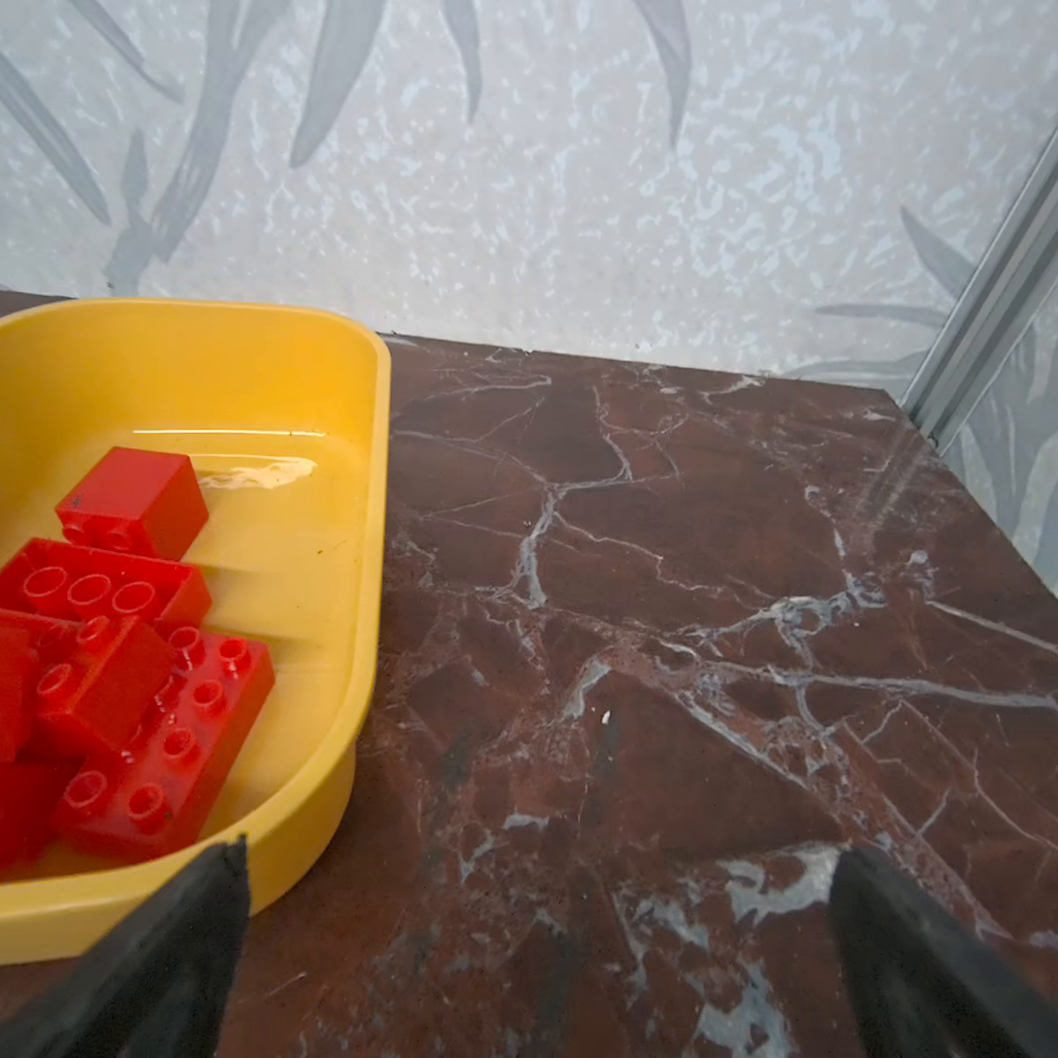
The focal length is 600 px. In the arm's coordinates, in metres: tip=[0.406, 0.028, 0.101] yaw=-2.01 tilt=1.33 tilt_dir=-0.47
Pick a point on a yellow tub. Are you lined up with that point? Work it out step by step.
Yellow tub: at (346, 513)
Where the gripper would land if it went straight down: (482, 1032)
Error right in the picture: about -0.074 m
Error up in the picture: about 0.181 m
Picture right, in the arm's axes = (cos(yaw), sin(yaw)) = (cos(-2.01), sin(-2.01)) = (-0.425, -0.905)
Picture up, in the arm's axes = (-sin(yaw), cos(yaw)) = (0.905, -0.425)
Move = error right * picture right + error up * picture up = -0.074 * (-0.425, -0.905) + 0.181 * (0.905, -0.425) = (0.195, -0.010) m
Target = tip + move = (0.406, 0.028) + (0.195, -0.010) = (0.601, 0.018) m
Length of the move = sqrt(0.195^2 + (-0.010)^2) = 0.195 m
Lined up (within 0.02 m)? 0.195 >= 0.02, so no
